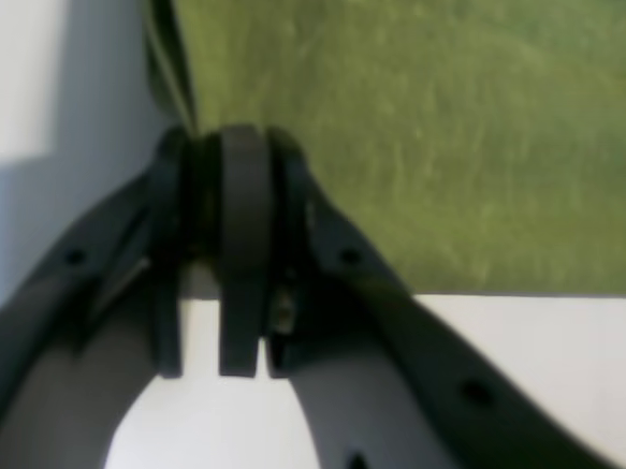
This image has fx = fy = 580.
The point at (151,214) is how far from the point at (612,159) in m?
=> I get 0.159 m.
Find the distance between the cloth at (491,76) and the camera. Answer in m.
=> It's roughly 0.169 m from the lens.
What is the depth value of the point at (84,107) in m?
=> I'd say 0.119 m.
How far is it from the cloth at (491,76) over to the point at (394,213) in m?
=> The distance is about 0.049 m.
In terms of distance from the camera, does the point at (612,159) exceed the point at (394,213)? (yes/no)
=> yes
